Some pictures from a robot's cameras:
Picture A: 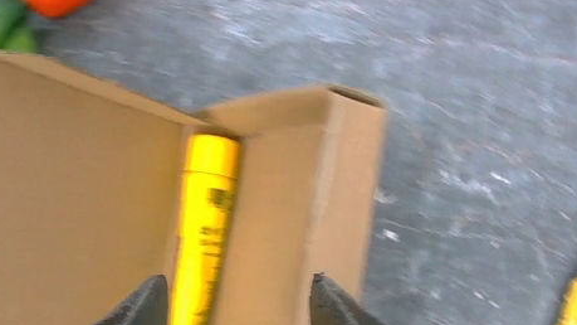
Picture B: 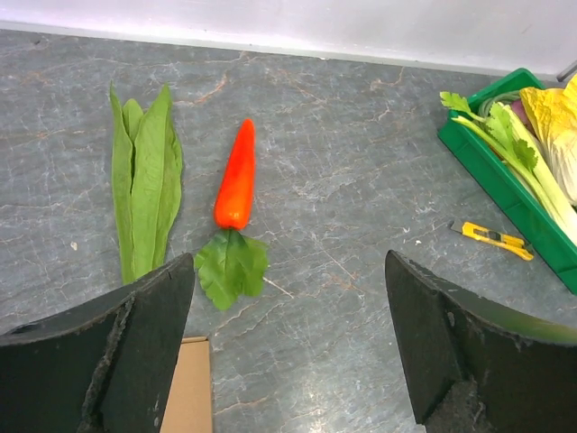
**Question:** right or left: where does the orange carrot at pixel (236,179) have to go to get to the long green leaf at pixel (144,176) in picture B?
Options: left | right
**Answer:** left

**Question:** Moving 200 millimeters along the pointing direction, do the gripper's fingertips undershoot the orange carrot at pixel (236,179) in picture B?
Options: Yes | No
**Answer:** Yes

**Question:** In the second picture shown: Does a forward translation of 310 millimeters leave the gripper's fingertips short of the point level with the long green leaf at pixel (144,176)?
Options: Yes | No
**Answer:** No

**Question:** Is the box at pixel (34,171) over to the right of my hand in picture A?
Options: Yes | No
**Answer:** No

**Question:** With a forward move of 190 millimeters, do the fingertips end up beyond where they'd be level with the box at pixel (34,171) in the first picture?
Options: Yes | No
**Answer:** Yes

